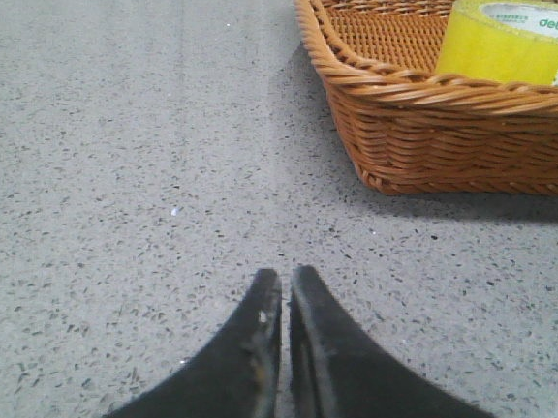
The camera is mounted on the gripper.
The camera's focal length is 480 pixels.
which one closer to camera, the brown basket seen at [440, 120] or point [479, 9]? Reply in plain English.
The brown basket seen at [440, 120] is closer.

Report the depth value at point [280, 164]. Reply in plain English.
Roughly 244 millimeters.

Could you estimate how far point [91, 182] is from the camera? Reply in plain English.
Around 221 millimeters.

